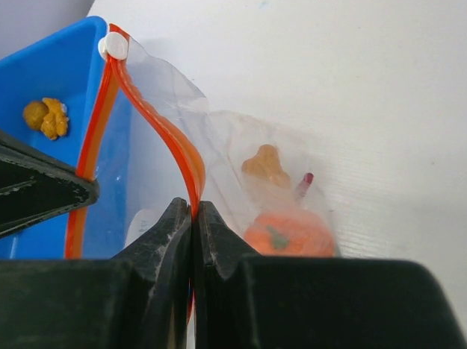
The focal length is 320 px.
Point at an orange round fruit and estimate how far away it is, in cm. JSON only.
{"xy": [290, 233], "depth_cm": 36.4}
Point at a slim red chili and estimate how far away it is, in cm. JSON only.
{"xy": [303, 183], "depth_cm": 38.8}
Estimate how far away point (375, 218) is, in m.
0.344
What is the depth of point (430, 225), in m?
0.320
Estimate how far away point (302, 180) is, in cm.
39.1
